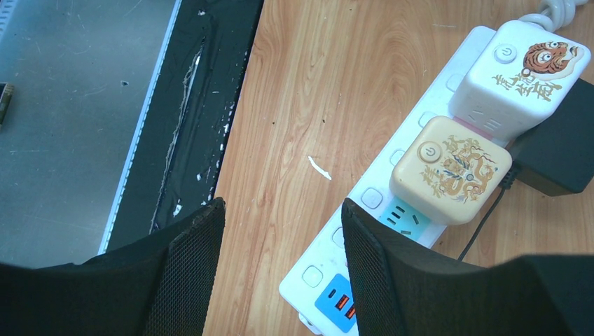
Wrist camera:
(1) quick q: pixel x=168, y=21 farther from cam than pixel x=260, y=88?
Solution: Yes
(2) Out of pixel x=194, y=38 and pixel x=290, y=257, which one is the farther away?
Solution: Pixel x=194, y=38
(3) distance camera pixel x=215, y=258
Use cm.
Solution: 12.7 centimetres
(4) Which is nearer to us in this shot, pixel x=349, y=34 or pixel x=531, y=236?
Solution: Pixel x=531, y=236
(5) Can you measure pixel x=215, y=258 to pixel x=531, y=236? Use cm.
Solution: 25.9 centimetres
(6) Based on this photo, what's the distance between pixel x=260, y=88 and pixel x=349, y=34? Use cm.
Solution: 11.7 centimetres
